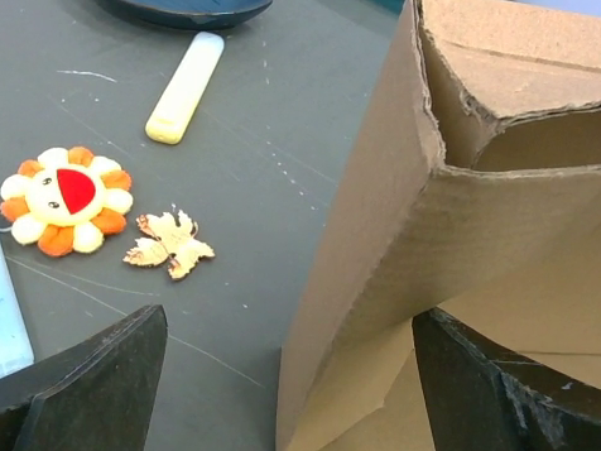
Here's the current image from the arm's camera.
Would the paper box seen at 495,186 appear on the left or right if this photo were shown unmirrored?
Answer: Right
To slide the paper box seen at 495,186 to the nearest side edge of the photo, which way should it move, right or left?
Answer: Right
